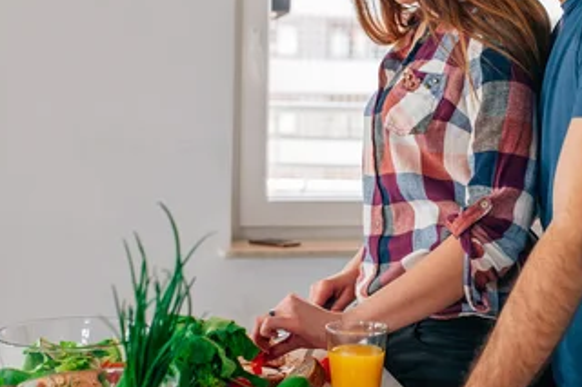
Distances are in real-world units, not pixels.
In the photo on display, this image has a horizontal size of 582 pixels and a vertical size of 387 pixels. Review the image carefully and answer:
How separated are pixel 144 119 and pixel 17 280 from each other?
54 centimetres

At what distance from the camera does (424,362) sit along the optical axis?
1.53 m

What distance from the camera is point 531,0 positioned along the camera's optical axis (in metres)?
1.56

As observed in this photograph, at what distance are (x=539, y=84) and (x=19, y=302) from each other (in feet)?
5.88

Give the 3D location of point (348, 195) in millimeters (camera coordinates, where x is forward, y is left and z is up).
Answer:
(3156, -174, -6)

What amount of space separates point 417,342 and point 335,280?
279 millimetres

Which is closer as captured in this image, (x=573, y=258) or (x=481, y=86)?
(x=573, y=258)

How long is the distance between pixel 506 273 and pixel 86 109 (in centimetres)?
167

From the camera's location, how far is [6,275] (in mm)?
2842

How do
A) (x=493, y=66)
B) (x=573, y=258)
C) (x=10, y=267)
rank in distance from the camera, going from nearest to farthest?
(x=573, y=258), (x=493, y=66), (x=10, y=267)

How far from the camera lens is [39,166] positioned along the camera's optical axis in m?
2.84

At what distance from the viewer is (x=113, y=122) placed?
2.85 m

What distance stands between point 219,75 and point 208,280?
57 centimetres

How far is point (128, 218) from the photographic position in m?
2.87

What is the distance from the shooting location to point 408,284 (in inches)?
58.7

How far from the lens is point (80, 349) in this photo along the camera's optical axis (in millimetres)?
1374

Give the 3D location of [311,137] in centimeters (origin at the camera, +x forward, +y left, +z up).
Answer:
(312, -6, 17)

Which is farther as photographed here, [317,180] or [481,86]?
[317,180]

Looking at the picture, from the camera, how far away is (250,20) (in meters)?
3.05

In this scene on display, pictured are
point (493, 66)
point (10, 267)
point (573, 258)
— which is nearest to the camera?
point (573, 258)

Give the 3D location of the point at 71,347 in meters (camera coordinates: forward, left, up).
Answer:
(1.39, 0.28, -0.20)

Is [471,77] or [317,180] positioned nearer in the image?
[471,77]

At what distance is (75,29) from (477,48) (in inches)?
63.6
